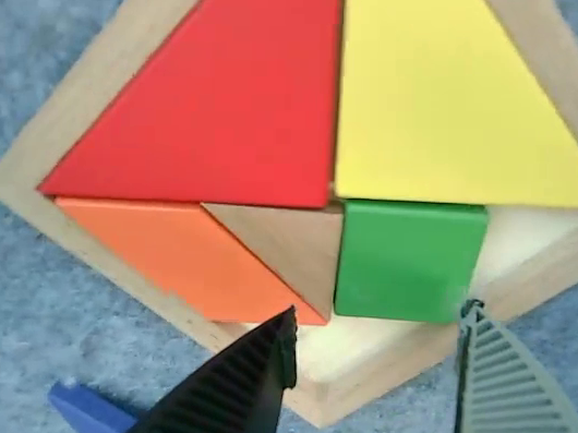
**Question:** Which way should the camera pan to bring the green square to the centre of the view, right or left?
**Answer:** right

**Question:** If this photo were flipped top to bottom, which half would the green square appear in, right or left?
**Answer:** right

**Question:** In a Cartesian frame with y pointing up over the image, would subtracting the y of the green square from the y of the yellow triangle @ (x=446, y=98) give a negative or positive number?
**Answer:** positive

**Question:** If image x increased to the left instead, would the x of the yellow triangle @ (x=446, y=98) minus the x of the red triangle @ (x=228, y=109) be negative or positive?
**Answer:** negative

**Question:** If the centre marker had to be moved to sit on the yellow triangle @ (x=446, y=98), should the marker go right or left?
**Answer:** right

